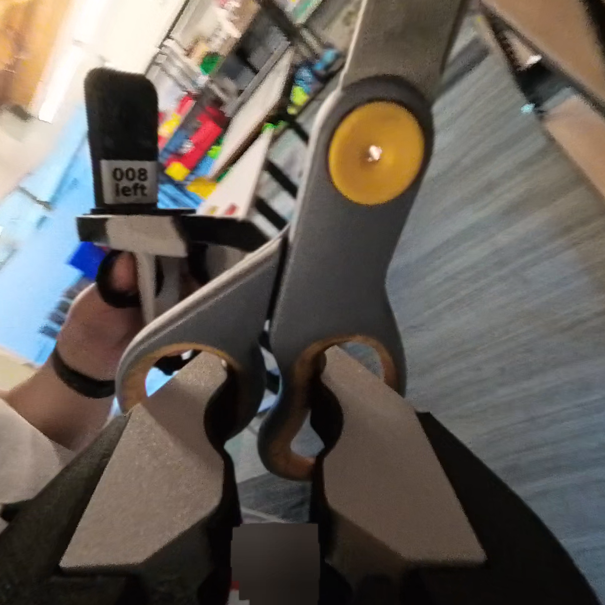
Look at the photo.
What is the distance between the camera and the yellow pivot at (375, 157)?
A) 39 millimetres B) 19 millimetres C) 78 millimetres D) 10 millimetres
C
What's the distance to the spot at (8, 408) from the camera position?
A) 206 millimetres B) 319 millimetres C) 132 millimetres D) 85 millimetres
B
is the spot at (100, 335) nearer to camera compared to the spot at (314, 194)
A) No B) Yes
A
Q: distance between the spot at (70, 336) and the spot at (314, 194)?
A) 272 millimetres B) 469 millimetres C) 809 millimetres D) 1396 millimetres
A
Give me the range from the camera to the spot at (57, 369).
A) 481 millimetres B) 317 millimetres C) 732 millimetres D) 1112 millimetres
B
